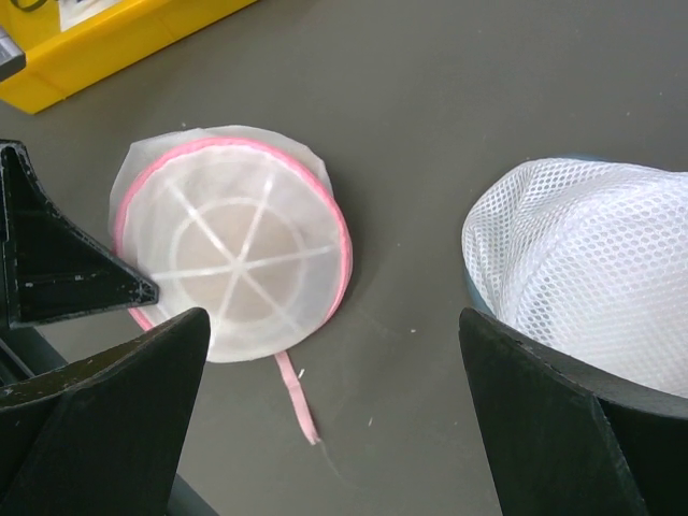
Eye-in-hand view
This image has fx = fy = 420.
If you stood in front of the camera, facing it, which way, right or left, would you turn your head to look straight at the laundry bag @ column 576, row 242?
Answer:
Left
To look directly at the yellow bin @ column 70, row 59, should a person facing the camera head-on turn right or left?
Answer:
Right
